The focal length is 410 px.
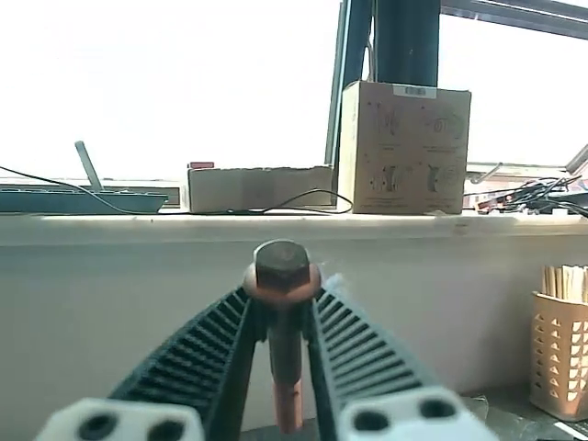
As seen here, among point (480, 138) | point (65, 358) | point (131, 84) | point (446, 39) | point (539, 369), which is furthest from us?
point (480, 138)

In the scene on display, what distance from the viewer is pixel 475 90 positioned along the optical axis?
3.856 ft

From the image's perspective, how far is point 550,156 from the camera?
140.6 cm

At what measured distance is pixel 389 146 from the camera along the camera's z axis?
60.9 centimetres

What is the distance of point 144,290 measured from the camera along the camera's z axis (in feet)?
1.567

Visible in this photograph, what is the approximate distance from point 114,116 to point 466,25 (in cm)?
89.1

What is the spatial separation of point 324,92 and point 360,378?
87.6 centimetres

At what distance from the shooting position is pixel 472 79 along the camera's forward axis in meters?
1.158

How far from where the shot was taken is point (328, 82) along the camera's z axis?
2.971 feet

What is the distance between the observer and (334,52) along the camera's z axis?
2.965 feet

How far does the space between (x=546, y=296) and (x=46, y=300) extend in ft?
2.061

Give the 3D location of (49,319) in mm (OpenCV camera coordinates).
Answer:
(-265, 107, 449)

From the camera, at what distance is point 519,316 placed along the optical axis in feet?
2.140

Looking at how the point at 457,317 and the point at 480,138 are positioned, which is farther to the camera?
the point at 480,138

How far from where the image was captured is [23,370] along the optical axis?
444 mm

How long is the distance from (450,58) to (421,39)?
0.421m

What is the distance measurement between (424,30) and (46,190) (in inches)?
25.85

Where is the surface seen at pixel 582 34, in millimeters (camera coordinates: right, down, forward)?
(832, -534, 1183)

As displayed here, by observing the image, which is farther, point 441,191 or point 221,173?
point 441,191

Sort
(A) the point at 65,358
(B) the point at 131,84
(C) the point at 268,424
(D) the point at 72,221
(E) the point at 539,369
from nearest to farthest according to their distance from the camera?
(D) the point at 72,221 < (A) the point at 65,358 < (C) the point at 268,424 < (E) the point at 539,369 < (B) the point at 131,84

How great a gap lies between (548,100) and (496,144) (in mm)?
202

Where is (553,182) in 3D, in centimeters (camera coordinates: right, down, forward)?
(47.5, -6.9, 76.0)

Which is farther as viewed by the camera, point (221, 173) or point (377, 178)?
point (377, 178)
